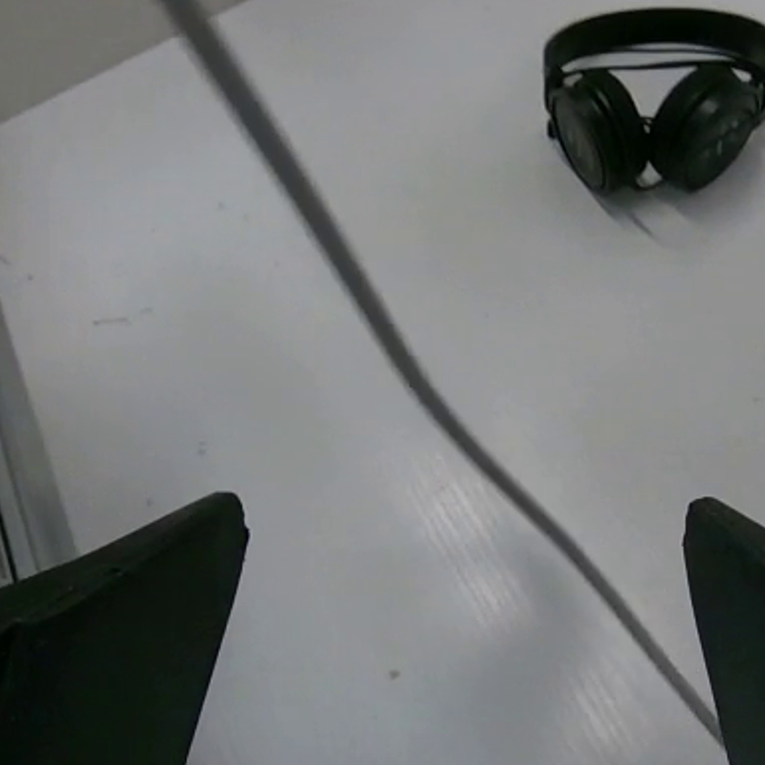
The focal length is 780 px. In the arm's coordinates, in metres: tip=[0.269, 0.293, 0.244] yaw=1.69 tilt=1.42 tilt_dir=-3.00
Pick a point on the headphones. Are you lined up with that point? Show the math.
Headphones: at (704, 122)
Spot straight below the gripper: (555, 723)
Gap right in the picture ≈ 0.099 m
Gap up in the picture ≈ 0.298 m
Picture right, in the arm's axes = (cos(yaw), sin(yaw)) = (cos(1.69), sin(1.69)) = (-0.119, 0.993)
Picture up, in the arm's axes = (-sin(yaw), cos(yaw)) = (-0.993, -0.119)
Move = gap right × picture right + gap up × picture up = 0.099 × (-0.119, 0.993) + 0.298 × (-0.993, -0.119) = (-0.308, 0.063) m
Goal = tip + move = (0.269, 0.293) + (-0.308, 0.063) = (-0.039, 0.356) m
Length of the move = √((-0.308)² + 0.063²) = 0.314 m
Lined up (within 0.02 m)? 0.314 ≥ 0.02, so no
